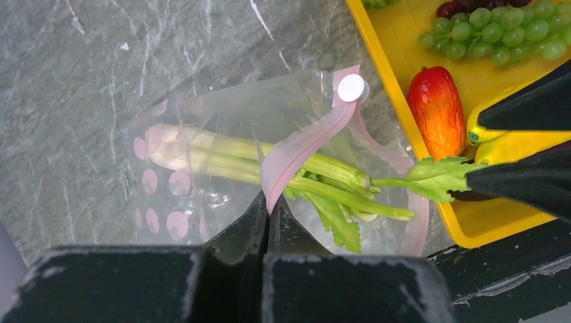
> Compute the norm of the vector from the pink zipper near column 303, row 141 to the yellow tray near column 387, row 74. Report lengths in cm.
19.7 cm.
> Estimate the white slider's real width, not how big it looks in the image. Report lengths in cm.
1.7 cm.
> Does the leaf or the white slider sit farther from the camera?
The leaf.
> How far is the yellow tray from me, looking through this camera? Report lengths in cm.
29.2 cm.
